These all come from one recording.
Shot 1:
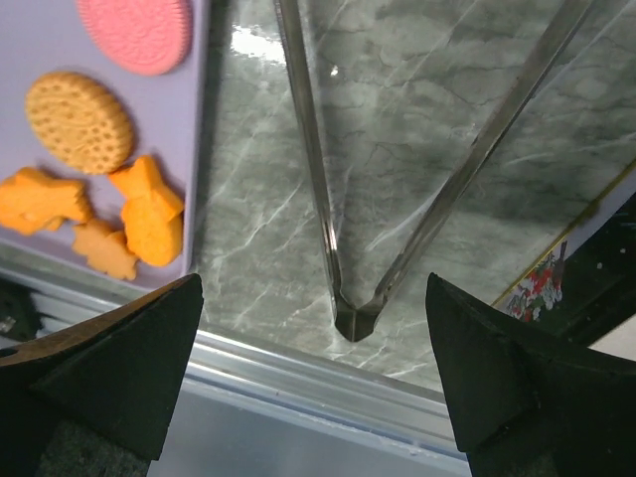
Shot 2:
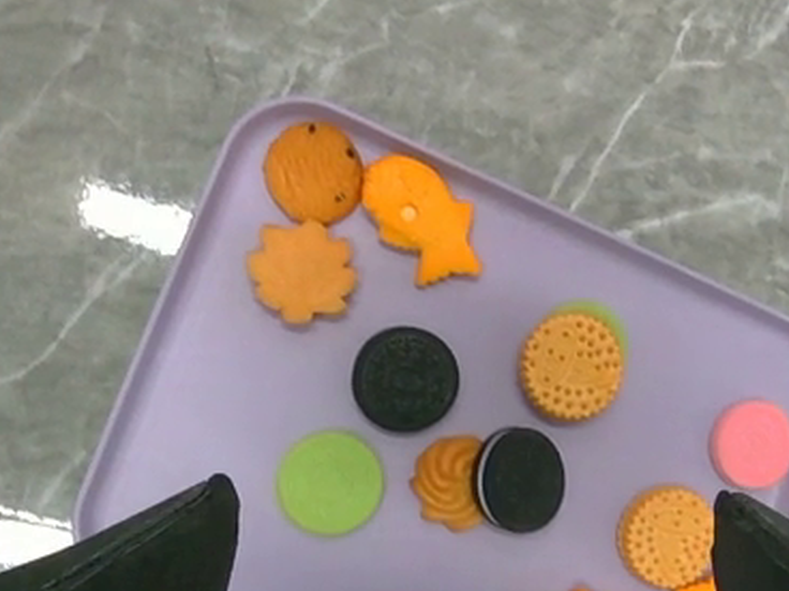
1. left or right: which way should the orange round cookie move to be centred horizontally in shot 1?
right
